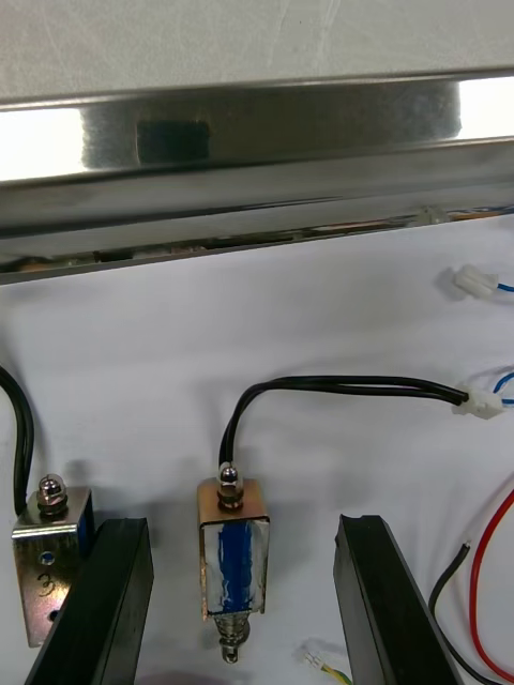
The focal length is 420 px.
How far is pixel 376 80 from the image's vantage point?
6.2 centimetres

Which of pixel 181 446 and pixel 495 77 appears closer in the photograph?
pixel 495 77

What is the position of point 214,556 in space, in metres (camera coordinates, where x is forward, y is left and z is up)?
(0.095, 0.007, -0.051)

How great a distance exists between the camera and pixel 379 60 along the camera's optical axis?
92mm

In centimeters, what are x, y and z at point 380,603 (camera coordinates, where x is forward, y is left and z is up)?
(7.5, -2.4, -4.9)

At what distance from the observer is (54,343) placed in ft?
0.303

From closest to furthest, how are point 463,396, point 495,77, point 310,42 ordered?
1. point 495,77
2. point 310,42
3. point 463,396

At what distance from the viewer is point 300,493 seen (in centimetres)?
11.1

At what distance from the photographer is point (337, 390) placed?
10.5 centimetres

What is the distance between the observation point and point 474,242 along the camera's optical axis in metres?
0.104

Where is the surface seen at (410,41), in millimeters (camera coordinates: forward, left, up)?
(92, -36, 65)

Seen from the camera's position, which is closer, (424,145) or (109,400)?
(424,145)

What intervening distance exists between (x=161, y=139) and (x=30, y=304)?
0.166 ft

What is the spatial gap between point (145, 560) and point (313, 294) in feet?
0.237

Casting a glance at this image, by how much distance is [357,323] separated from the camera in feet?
0.338

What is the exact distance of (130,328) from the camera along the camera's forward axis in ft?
0.309

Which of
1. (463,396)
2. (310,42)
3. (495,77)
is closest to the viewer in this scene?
(495,77)

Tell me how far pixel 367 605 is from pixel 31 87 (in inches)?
4.63

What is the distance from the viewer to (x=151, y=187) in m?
0.064

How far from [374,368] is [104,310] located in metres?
0.067

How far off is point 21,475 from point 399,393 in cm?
9.3

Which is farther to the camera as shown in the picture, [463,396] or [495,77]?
[463,396]

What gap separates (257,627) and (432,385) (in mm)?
84
